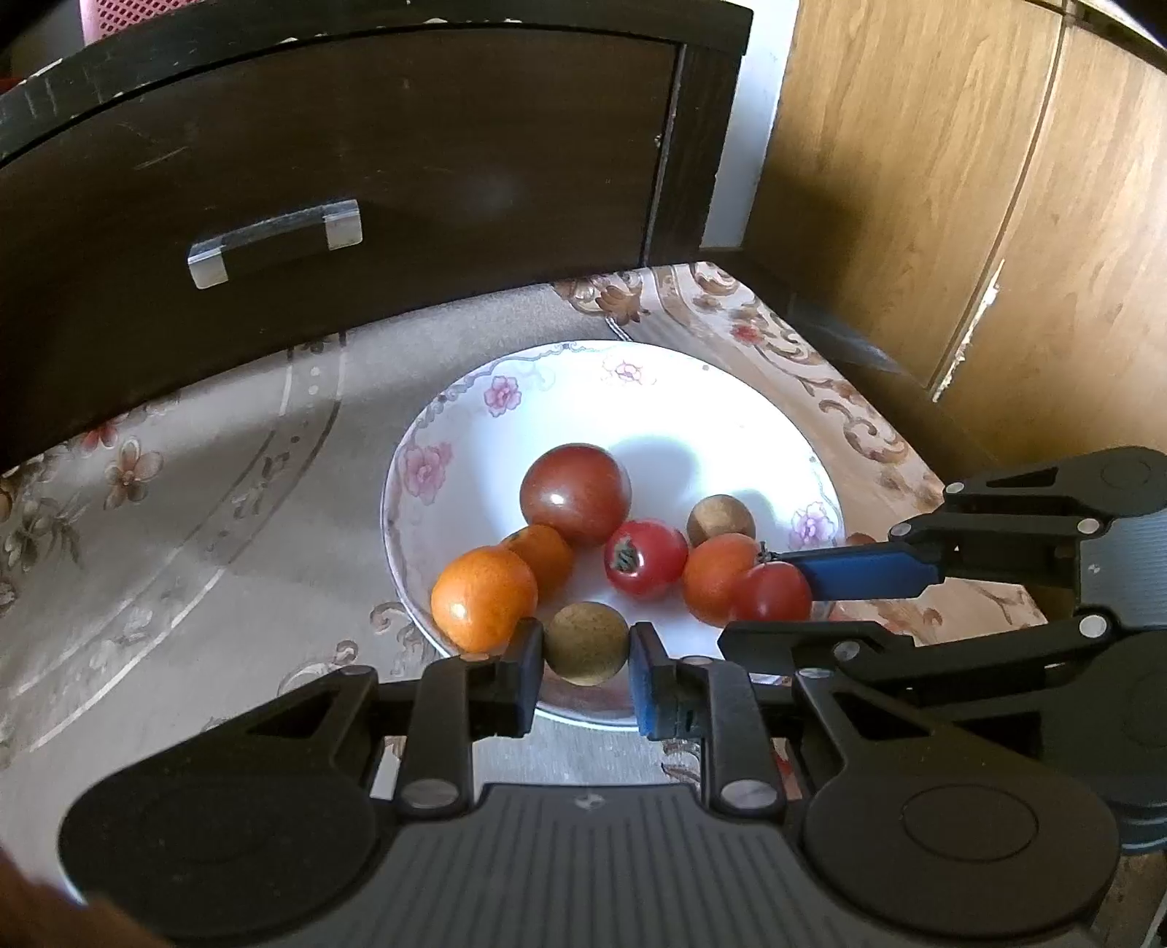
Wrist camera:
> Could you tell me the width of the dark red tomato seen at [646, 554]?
About 1.2 inches.
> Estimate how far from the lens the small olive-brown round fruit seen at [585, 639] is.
About 5.8 inches.
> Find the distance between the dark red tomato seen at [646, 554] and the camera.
About 7.6 inches.
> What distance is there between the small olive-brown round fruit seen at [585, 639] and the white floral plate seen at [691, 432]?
About 5.5 inches.
